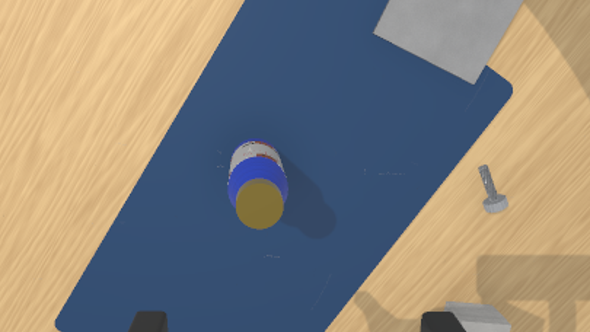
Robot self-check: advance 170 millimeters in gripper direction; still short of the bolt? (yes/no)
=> yes
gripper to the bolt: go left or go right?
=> right
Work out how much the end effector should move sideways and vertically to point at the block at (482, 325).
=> 188 millimeters right, 153 millimeters down
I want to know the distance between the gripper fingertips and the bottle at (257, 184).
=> 170 millimeters
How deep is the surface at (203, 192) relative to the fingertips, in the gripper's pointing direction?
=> 298 millimeters
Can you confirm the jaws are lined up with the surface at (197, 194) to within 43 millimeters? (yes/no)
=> no
